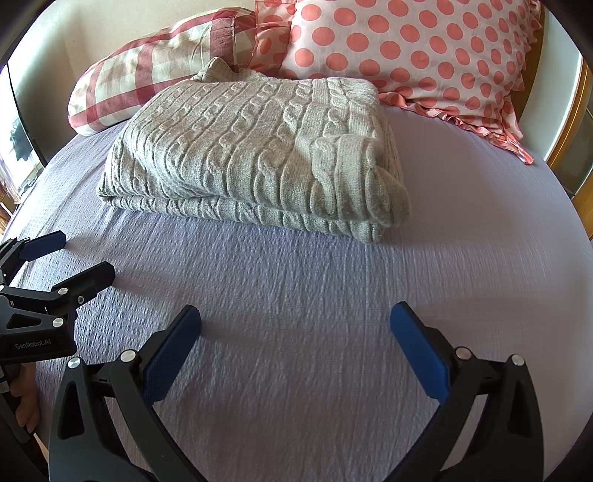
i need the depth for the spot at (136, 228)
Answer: Maybe 14.4 centimetres.
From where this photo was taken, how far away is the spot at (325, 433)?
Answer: I'd estimate 7.6 centimetres.
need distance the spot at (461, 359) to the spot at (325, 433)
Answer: Roughly 6.7 centimetres.
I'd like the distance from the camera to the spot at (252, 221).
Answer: 14.1 centimetres from the camera.
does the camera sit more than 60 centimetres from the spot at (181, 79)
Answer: No.
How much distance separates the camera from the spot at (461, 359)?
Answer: The camera is 5.6 centimetres from the spot at (461, 359).
